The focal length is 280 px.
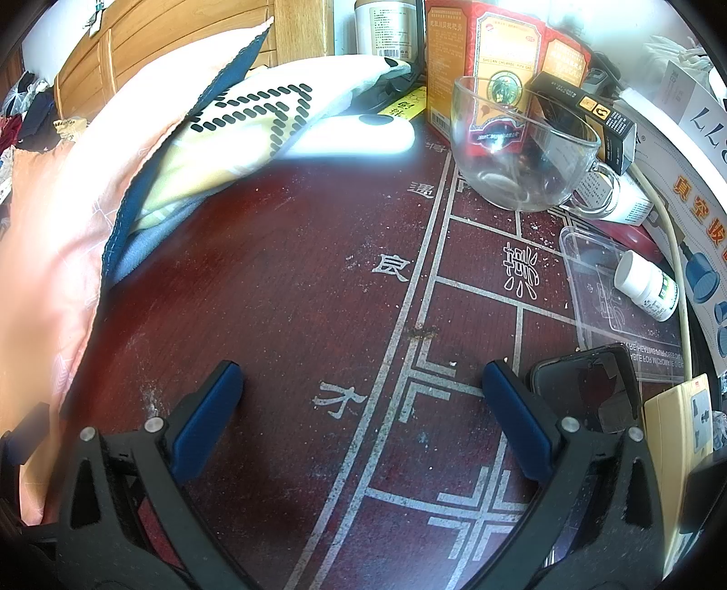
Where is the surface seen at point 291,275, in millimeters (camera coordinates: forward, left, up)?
(101, 27, 7)

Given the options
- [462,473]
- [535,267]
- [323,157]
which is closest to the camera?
[462,473]

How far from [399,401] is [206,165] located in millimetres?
129

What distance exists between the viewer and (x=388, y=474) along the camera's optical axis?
6.5 cm

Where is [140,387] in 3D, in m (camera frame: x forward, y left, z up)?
(0.074, 0.080, -0.033)

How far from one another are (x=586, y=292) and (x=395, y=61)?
0.172 meters

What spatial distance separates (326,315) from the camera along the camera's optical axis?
0.092m

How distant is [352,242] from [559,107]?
5.54 inches

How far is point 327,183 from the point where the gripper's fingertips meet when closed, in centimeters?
9.5

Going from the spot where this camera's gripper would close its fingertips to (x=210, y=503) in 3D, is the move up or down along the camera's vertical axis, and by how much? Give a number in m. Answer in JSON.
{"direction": "down", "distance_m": 0.024}

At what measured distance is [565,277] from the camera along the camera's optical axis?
4.04 inches

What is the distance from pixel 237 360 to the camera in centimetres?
8.3

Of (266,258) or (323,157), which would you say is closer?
(266,258)

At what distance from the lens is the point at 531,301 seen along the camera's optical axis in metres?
0.096

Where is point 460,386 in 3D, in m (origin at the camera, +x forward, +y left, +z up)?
(0.079, -0.029, -0.027)

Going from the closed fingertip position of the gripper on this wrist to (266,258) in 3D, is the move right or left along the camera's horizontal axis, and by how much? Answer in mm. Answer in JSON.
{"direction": "left", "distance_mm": 39}

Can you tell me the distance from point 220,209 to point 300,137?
5.4cm

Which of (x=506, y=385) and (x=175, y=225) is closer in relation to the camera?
(x=506, y=385)

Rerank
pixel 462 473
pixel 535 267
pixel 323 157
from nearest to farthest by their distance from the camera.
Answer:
pixel 462 473 < pixel 535 267 < pixel 323 157

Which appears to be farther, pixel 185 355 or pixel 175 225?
pixel 175 225

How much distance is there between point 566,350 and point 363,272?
0.270 ft

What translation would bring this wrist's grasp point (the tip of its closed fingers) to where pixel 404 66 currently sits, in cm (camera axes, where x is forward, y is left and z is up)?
(0.9, -2.5, 18.6)

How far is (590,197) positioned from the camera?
115 mm

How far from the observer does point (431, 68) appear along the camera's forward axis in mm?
132

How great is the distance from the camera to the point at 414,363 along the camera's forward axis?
0.272 ft

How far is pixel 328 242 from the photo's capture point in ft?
0.362

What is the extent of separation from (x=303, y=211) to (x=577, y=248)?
5.39 inches
